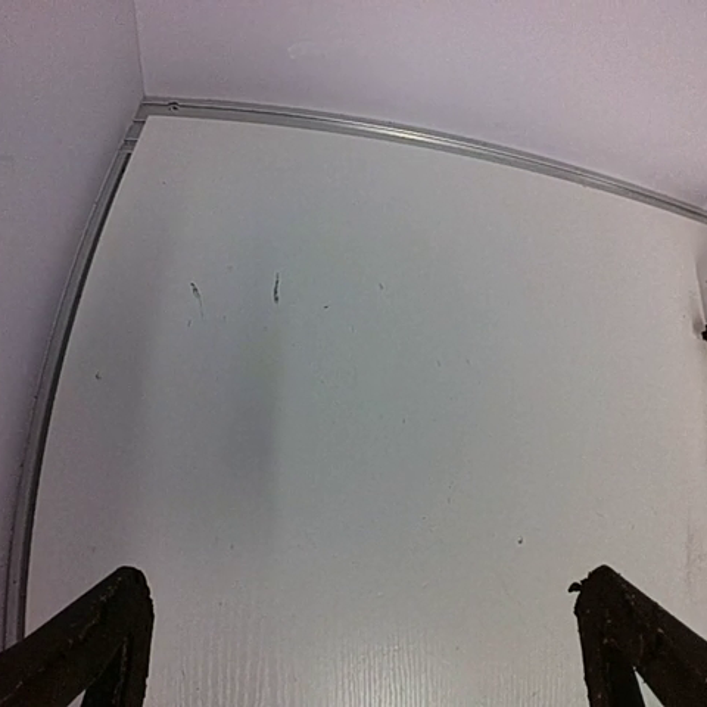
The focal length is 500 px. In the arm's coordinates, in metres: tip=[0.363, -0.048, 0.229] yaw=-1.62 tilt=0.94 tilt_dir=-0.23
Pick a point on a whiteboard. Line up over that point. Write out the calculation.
Whiteboard: pixel (360, 472)
Where the gripper would land: (287, 585)
Gap right in the image ≈ 0.046 m
Gap up in the image ≈ 0.078 m
Image right, in the arm's axes = (cos(yaw), sin(yaw)) = (cos(-1.62), sin(-1.62)) = (-0.049, -0.999)
Image up, in the arm's axes = (-sin(yaw), cos(yaw)) = (0.999, -0.049)
Move = gap right × image right + gap up × image up = 0.046 × (-0.049, -0.999) + 0.078 × (0.999, -0.049) = (0.076, -0.050) m
Target = tip + move = (0.363, -0.048) + (0.076, -0.050) = (0.439, -0.098) m
Length of the move = √(0.076² + (-0.050)²) = 0.091 m
Lined up already (within 0.02 m)? 0.091 ≥ 0.02, so no
